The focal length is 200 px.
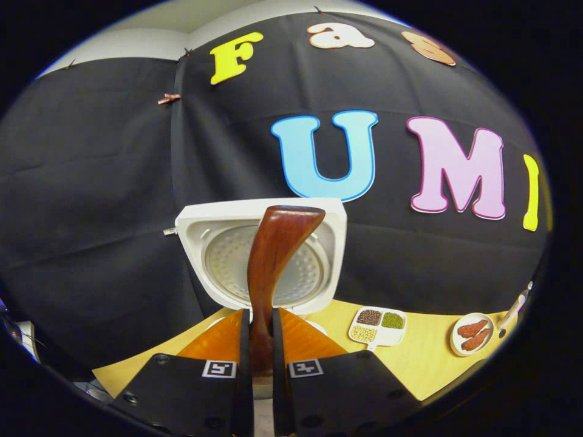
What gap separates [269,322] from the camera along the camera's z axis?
11.2 cm

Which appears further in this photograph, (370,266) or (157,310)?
(157,310)

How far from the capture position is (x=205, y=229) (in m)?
0.24

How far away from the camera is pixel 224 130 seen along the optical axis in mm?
600

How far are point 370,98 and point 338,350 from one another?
650 mm

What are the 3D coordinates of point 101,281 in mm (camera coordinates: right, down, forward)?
(-852, 334, 517)

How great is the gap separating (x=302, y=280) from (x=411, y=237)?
422mm

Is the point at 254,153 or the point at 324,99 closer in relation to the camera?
the point at 324,99

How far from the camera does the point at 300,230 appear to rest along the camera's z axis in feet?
0.32

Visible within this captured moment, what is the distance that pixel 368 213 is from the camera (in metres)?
0.56

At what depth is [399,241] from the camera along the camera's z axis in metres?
0.53

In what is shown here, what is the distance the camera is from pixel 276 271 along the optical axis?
10.3 cm

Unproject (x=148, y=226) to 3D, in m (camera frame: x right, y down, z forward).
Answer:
(-0.660, 0.041, 0.725)

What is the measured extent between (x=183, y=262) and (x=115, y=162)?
0.65m

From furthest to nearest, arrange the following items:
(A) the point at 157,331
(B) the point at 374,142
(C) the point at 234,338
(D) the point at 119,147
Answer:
(A) the point at 157,331 > (D) the point at 119,147 > (B) the point at 374,142 > (C) the point at 234,338

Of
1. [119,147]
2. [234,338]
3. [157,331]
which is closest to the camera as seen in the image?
[234,338]

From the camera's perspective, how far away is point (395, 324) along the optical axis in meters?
0.41

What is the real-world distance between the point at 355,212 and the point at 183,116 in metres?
0.75

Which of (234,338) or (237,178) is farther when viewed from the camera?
(237,178)

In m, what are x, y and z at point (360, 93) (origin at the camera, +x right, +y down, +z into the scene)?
(0.234, -0.429, 0.453)

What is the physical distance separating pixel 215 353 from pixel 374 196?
56.9 centimetres

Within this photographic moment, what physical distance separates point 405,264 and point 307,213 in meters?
0.60

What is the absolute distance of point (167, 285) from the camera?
80.7cm
